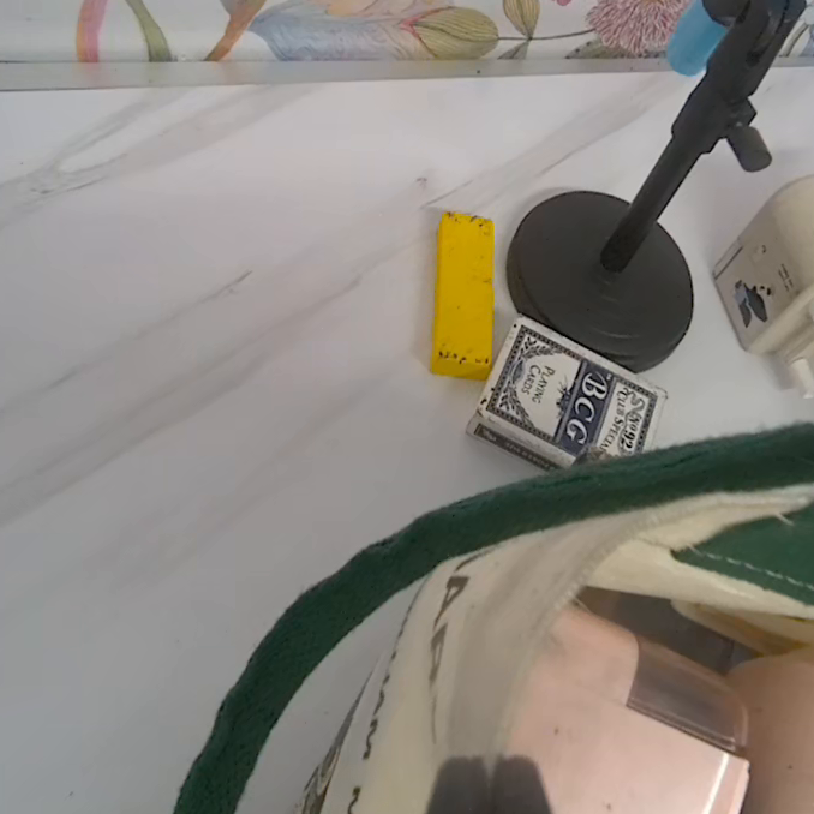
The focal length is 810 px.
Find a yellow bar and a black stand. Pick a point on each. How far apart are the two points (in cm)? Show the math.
Yellow bar: pixel (468, 237), depth ≈ 44.1 cm
Black stand: pixel (596, 267), depth ≈ 45.2 cm
Gap across the image ≈ 7.2 cm
Depth gap = 45.2 - 44.1 = 1.1 cm
Straight-line distance = √(gap across the image² + depth gap²) = √(7.2² + 1.1²) = 7.3 cm
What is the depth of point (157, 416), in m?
0.36
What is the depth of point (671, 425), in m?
0.44
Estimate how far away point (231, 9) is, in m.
0.47
